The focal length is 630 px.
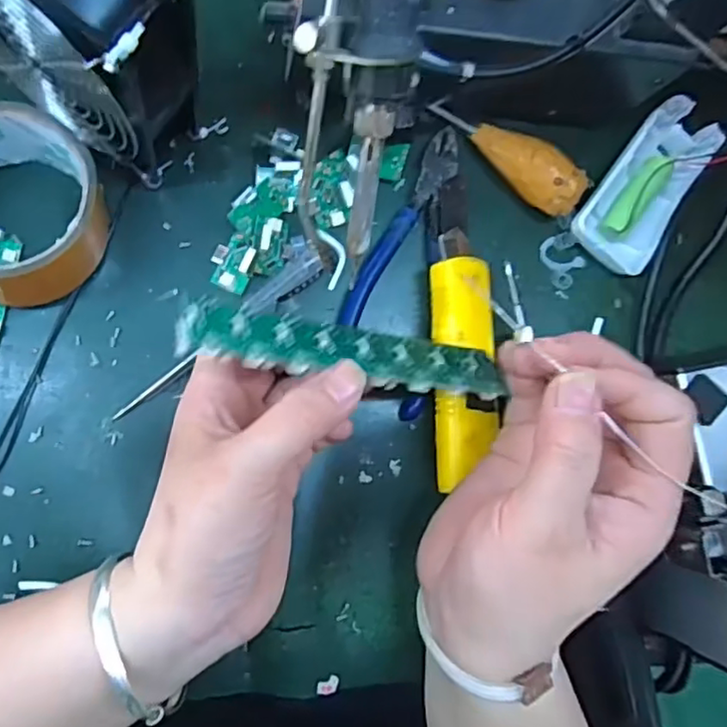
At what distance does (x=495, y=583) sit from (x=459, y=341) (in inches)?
4.73

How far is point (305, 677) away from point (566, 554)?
152 millimetres

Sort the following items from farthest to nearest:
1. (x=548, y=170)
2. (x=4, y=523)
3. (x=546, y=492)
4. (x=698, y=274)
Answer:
(x=698, y=274), (x=548, y=170), (x=4, y=523), (x=546, y=492)

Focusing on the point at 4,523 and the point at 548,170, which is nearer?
the point at 4,523

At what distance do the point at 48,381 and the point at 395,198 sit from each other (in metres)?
0.21

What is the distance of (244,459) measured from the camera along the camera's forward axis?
22.6cm

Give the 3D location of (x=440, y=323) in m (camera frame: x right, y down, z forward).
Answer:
(0.034, -0.022, 0.331)

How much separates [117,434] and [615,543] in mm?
225

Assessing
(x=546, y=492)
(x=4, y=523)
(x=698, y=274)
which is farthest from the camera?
(x=698, y=274)

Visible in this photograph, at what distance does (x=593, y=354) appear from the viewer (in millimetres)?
269

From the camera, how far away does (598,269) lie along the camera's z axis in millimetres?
373

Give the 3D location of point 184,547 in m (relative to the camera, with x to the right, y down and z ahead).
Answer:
(-0.067, 0.066, 0.224)

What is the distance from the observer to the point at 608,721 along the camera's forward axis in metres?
0.33

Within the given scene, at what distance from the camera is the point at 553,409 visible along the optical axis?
0.821 feet

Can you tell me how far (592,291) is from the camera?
37.5cm

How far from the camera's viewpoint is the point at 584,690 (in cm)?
32.3

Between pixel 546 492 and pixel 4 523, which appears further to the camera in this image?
pixel 4 523

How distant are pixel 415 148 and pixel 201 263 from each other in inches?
5.20

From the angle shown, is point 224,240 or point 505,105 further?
point 505,105

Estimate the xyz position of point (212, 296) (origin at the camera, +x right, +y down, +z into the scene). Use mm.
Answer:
(-83, -37, 324)

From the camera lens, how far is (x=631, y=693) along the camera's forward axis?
1.076 ft

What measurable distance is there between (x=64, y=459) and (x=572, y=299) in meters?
0.28

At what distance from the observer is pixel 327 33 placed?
190mm
